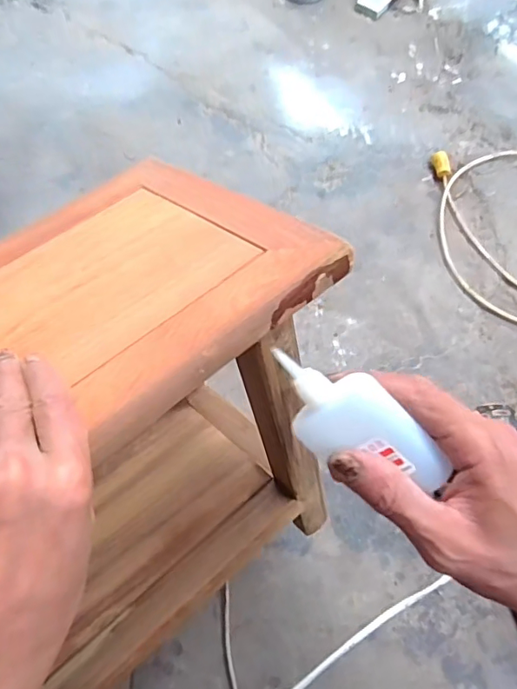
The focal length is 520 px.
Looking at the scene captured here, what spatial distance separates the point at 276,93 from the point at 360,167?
211mm

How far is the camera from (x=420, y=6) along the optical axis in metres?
1.122

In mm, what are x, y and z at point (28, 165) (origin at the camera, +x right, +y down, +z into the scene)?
(-375, -291, 814)

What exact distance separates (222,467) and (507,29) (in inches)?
43.79

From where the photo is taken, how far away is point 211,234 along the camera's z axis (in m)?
0.358

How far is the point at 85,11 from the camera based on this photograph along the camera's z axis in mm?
972

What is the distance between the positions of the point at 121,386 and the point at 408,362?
0.564 meters

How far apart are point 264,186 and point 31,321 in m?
0.613

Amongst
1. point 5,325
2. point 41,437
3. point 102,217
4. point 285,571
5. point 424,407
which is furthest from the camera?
point 285,571

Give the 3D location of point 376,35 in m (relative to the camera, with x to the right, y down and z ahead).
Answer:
(0.229, -0.612, 1.063)

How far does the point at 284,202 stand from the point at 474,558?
0.684 m

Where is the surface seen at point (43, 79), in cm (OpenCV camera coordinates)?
(-37.7, -46.5, 88.2)

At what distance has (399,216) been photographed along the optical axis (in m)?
0.862

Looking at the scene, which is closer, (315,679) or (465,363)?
(315,679)

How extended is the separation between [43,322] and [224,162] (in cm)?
63.1

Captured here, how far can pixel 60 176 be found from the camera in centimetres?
80.9

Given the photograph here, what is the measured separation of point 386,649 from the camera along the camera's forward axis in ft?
1.925

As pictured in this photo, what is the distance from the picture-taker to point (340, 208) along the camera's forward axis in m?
0.857

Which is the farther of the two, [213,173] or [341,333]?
[213,173]

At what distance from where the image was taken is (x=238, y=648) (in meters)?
0.568

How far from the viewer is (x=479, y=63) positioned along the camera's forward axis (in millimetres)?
1073

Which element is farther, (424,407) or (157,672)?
(157,672)

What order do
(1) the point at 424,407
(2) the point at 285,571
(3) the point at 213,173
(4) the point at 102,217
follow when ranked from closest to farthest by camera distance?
(1) the point at 424,407 < (4) the point at 102,217 < (2) the point at 285,571 < (3) the point at 213,173
